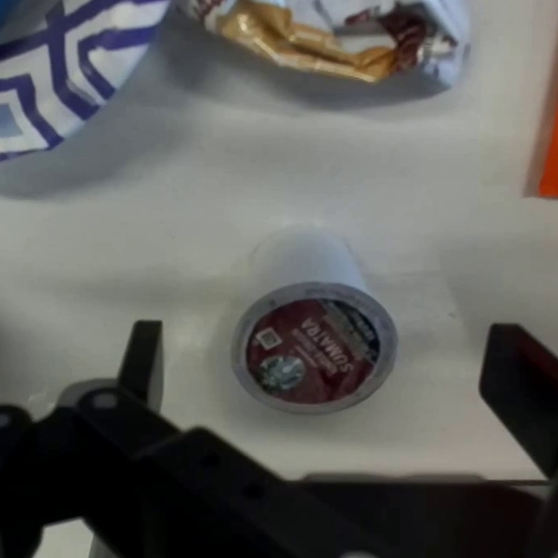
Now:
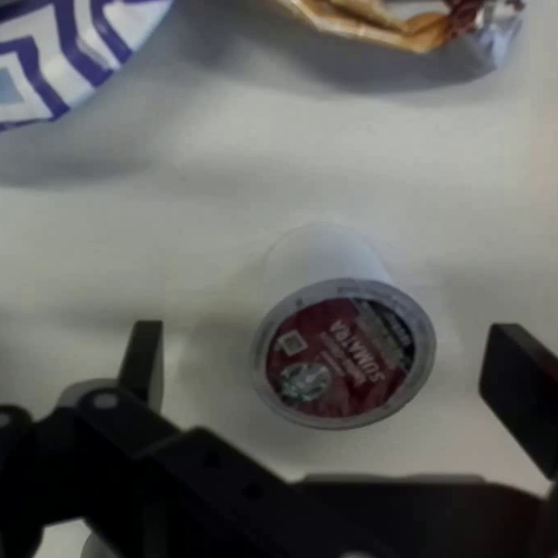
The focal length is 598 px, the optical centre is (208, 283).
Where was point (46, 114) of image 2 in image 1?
[43, 145]
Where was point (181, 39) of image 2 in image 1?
[164, 68]
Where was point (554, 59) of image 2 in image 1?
[508, 74]
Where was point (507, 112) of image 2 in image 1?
[467, 123]
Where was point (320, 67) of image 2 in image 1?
[292, 87]
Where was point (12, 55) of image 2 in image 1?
[13, 92]
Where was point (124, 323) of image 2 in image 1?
[125, 322]
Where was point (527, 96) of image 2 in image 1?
[485, 109]
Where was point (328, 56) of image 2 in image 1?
[299, 78]
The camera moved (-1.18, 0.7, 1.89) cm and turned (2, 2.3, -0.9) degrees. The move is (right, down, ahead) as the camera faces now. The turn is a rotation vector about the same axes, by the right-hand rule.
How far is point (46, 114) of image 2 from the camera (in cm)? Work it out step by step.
Match in image 1: (43, 145)
Lens distortion: small
Corrected for the turn = (43, 145) rotated by (-2, -2.3, 0.9) degrees = (20, 163)
Shift in y = 163 - 114 = 49 px
Pixels from centre = 163 - 283 = -120 px
Depth = (focal length * move down - pixels from centre * move ahead) / shift = (598 * 0.7 - (-120) * 1.89) / 49 = (418.6 - (-226.8)) / 49 = 645.4 / 49 = 13.2 cm
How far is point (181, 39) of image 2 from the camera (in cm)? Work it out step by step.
Match in image 1: (164, 68)
Lens distortion: small
Corrected for the turn = (164, 68) rotated by (-2, -2.3, 0.9) degrees = (144, 90)
Shift in y = 90 - 39 = 51 px
Pixels from centre = 90 - 283 = -193 px
Depth = (focal length * move down - pixels from centre * move ahead) / shift = (598 * 0.7 - (-193) * 1.89) / 51 = (418.6 - (-364.77)) / 51 = 783.37 / 51 = 15.4 cm
